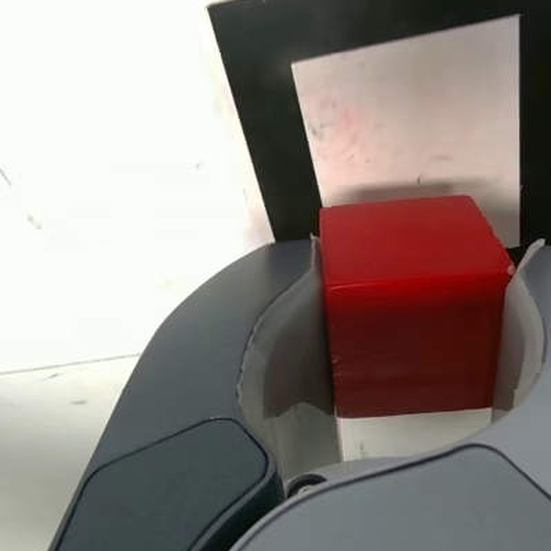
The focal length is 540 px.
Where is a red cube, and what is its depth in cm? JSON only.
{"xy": [431, 322], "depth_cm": 11.4}
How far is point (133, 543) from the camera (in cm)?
6.2
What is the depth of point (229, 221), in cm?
17.5
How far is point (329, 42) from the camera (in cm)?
14.4
